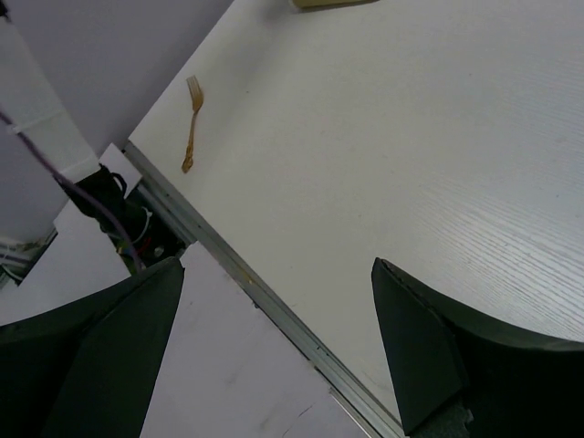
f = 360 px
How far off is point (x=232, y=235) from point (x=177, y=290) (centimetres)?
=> 36.4 cm
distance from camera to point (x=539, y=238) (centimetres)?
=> 30.9 cm
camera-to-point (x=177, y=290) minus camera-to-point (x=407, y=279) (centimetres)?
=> 2.7 cm
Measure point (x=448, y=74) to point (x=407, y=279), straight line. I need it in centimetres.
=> 38.9 cm
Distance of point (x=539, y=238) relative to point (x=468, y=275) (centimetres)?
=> 6.6 cm
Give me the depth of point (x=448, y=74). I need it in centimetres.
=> 41.7 cm
